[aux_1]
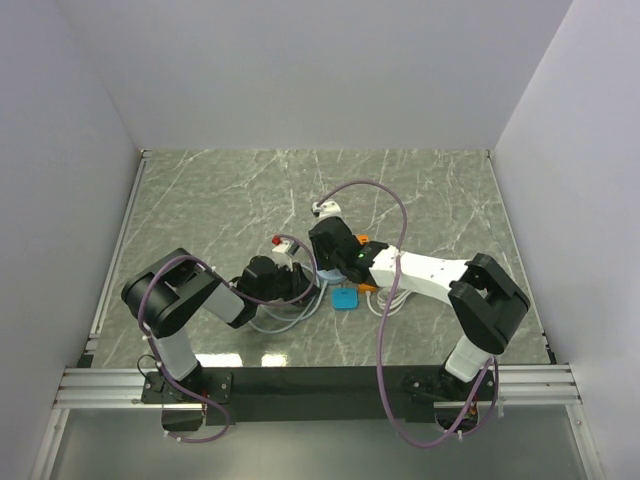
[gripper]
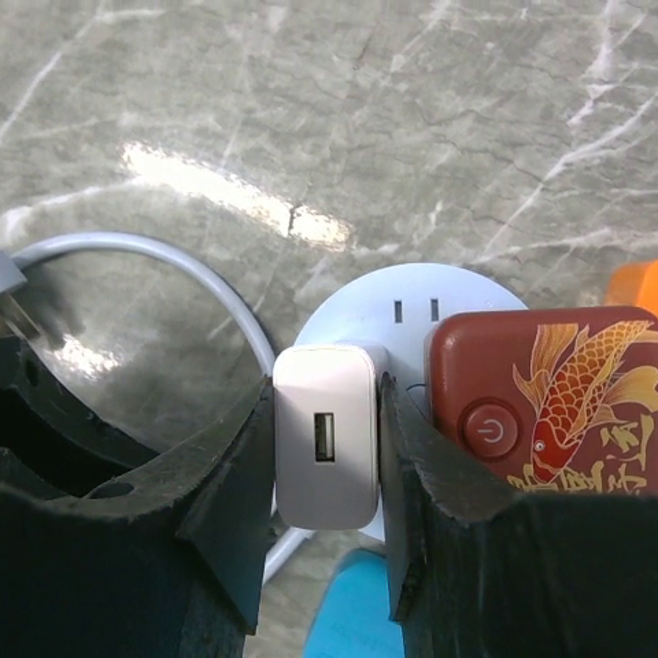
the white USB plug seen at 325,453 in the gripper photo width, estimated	0.026 m
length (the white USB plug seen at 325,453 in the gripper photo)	0.048 m
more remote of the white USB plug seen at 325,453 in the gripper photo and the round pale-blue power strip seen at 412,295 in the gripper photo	the round pale-blue power strip
